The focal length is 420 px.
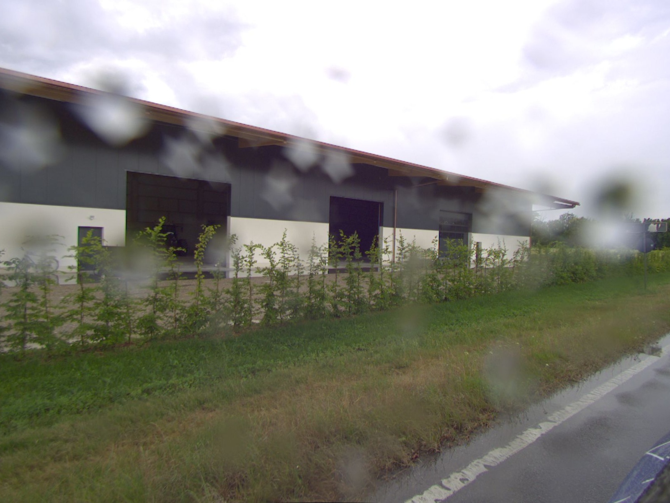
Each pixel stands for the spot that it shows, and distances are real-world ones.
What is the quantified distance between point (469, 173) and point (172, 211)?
30388mm

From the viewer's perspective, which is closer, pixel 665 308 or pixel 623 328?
pixel 623 328

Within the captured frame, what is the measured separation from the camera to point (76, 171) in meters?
19.7

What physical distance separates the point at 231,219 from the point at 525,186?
28874mm

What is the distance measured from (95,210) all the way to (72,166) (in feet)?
7.33

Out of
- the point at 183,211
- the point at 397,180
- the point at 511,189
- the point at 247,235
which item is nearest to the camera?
the point at 247,235

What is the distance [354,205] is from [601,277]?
4396cm

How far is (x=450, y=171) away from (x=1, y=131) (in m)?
27.2

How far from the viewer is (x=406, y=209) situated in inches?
1438

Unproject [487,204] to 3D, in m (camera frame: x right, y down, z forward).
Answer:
(16.60, -4.93, 45.59)

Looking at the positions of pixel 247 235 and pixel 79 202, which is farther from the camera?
pixel 247 235

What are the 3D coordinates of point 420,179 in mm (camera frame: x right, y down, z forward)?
(7648, -6245, 37526)

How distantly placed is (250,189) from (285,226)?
11.3 ft

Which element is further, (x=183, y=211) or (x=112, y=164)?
(x=183, y=211)

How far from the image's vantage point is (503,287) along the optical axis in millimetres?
14495

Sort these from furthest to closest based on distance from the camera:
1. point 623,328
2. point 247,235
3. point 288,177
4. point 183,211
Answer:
point 183,211 → point 288,177 → point 247,235 → point 623,328

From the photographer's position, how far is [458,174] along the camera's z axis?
32543 millimetres

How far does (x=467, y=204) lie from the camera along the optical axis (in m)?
42.9

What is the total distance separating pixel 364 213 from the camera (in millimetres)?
64272

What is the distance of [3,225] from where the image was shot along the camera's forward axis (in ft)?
58.8

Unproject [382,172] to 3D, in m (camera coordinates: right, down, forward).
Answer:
(3.88, -6.30, 34.24)

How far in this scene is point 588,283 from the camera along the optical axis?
17952 mm

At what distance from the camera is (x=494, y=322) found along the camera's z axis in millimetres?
9406
